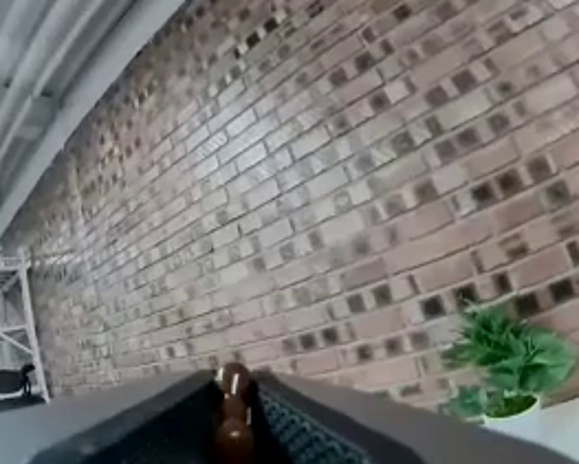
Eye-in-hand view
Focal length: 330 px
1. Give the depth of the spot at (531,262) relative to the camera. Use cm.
~63 cm
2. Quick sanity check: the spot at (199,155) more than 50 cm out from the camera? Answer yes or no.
yes
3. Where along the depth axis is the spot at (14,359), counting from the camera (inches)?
~82 in
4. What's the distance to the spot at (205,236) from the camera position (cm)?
~106 cm
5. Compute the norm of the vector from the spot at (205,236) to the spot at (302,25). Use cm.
~72 cm
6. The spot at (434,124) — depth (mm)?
~721 mm
